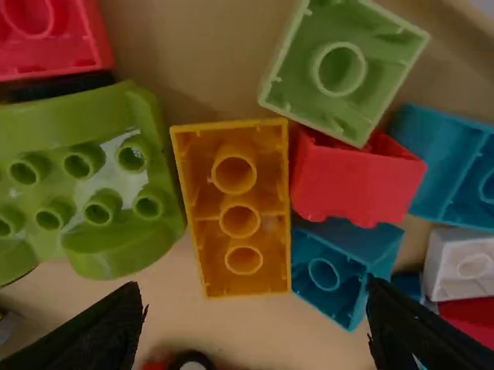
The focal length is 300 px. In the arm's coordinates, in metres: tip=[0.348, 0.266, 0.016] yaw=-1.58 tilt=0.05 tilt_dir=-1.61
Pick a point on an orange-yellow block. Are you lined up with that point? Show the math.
Orange-yellow block: pixel (240, 209)
Where the gripper would land: (252, 267)
Error right in the image ≈ -0.004 m
Error up in the image ≈ 0.020 m
Image right, in the arm's axes = (cos(yaw), sin(yaw)) = (cos(-1.58), sin(-1.58)) = (-0.009, -1.000)
Image up, in the arm's axes = (-sin(yaw), cos(yaw)) = (1.000, -0.009)
Move = error right * image right + error up * image up = -0.004 * (-0.009, -1.000) + 0.020 * (1.000, -0.009) = (0.020, 0.004) m
Target = tip + move = (0.348, 0.266) + (0.020, 0.004) = (0.368, 0.270) m
Distance to move = sqrt(0.020^2 + 0.004^2) = 0.02040 m
Lined up (within 0.02 m)? 0.02040 >= 0.02, so no
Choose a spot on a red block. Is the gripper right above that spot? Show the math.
Red block: pixel (351, 181)
Where the gripper would land: (252, 267)
Error right in the image ≈ 0.028 m
Error up in the image ≈ 0.037 m
Image right, in the arm's axes = (cos(yaw), sin(yaw)) = (cos(-1.58), sin(-1.58)) = (-0.009, -1.000)
Image up, in the arm's axes = (-sin(yaw), cos(yaw)) = (1.000, -0.009)
Move = error right * image right + error up * image up = 0.028 * (-0.009, -1.000) + 0.037 * (1.000, -0.009) = (0.037, -0.028) m
Target = tip + move = (0.348, 0.266) + (0.037, -0.028) = (0.385, 0.238) m
Distance to move = sqrt(0.037^2 + (-0.028)^2) = 0.046 m
Lined up (within 0.02 m)? 0.046 >= 0.02, so no
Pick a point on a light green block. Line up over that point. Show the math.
Light green block: pixel (343, 69)
Where the gripper would land: (252, 267)
Error right in the image ≈ 0.025 m
Error up in the image ≈ 0.065 m
Image right, in the arm's axes = (cos(yaw), sin(yaw)) = (cos(-1.58), sin(-1.58)) = (-0.009, -1.000)
Image up, in the arm's axes = (-sin(yaw), cos(yaw)) = (1.000, -0.009)
Move = error right * image right + error up * image up = 0.025 * (-0.009, -1.000) + 0.065 * (1.000, -0.009) = (0.065, -0.026) m
Target = tip + move = (0.348, 0.266) + (0.065, -0.026) = (0.413, 0.240) m
Distance to move = sqrt(0.065^2 + (-0.026)^2) = 0.070 m
Lined up to begin with (within 0.02 m)? 0.070 >= 0.02, so no
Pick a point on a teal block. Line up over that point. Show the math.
Teal block: pixel (328, 263)
Where the gripper would land: (252, 267)
Error right in the image ≈ 0.029 m
Error up in the image ≈ -0.006 m
Image right, in the arm's axes = (cos(yaw), sin(yaw)) = (cos(-1.58), sin(-1.58)) = (-0.009, -1.000)
Image up, in the arm's axes = (-sin(yaw), cos(yaw)) = (1.000, -0.009)
Move = error right * image right + error up * image up = 0.029 * (-0.009, -1.000) + (-0.006) * (1.000, -0.009) = (-0.006, -0.029) m
Target = tip + move = (0.348, 0.266) + (-0.006, -0.029) = (0.342, 0.237) m
Distance to move = sqrt((-0.006)^2 + (-0.029)^2) = 0.030 m
Lined up to begin with (within 0.02 m)? 0.030 >= 0.02, so no
